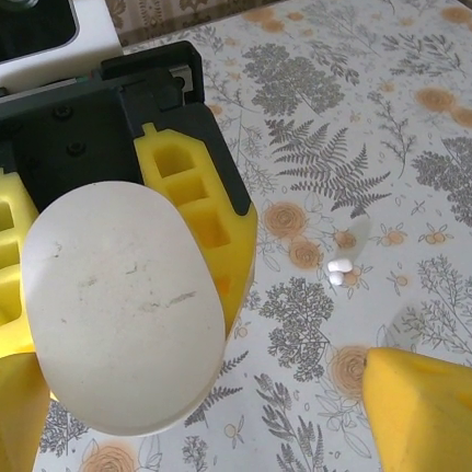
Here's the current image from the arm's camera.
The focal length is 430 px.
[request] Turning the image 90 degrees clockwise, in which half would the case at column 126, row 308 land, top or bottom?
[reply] Top.
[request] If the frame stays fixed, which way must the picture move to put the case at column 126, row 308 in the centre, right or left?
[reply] Right.
